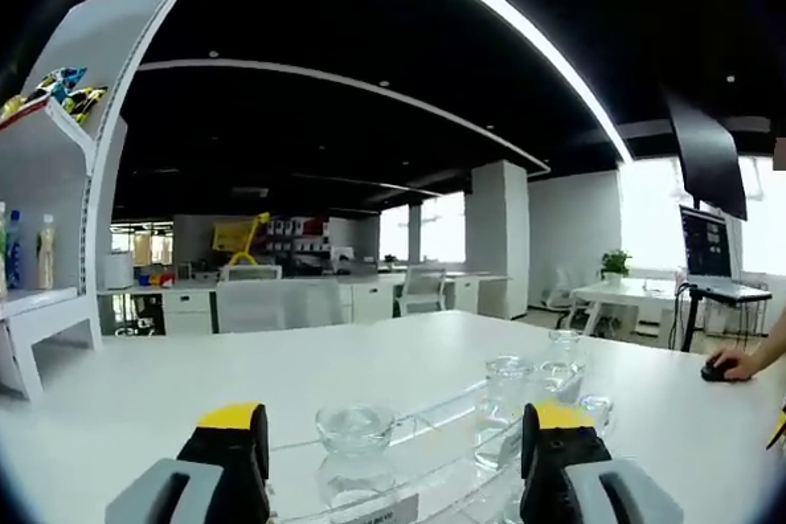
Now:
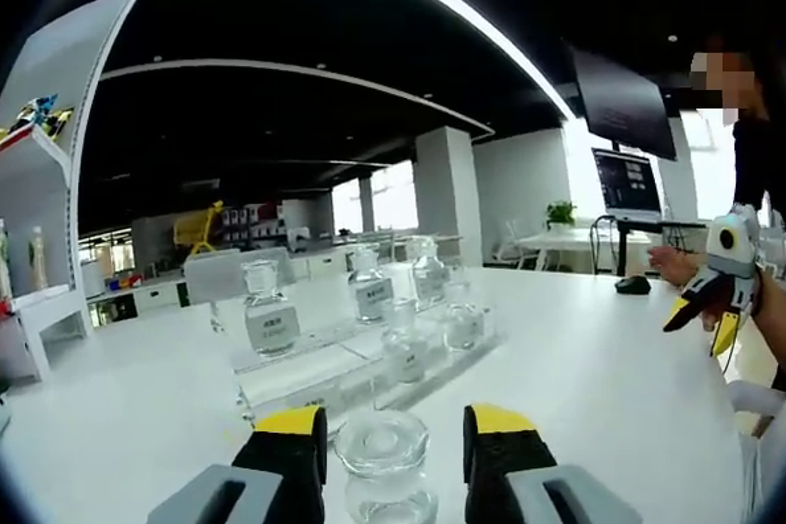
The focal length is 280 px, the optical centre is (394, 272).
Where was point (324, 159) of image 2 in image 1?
[376, 181]
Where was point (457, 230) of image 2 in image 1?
[506, 271]
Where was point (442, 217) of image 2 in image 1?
[491, 255]
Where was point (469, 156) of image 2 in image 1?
[524, 193]
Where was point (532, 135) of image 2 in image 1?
[588, 176]
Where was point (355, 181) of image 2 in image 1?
[405, 208]
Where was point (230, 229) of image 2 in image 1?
[274, 239]
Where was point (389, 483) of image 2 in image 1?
moved
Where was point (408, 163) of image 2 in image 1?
[460, 194]
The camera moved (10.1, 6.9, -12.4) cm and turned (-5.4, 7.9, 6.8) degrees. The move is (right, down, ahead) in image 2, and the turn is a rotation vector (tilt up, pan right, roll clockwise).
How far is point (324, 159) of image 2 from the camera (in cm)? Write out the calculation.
Same point in image 1: (376, 181)
Lens distortion: too large to triangulate
Estimated depth ≈ 488.0 cm
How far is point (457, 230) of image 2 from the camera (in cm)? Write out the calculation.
Same point in image 1: (506, 271)
Lens distortion: small
Without the rotation = (506, 271) rotated by (5.4, -7.9, -6.8) degrees = (462, 235)
Disparity in x = 462 - 457 = 5 px, too small to triangulate
Estimated depth ≈ 406.9 cm
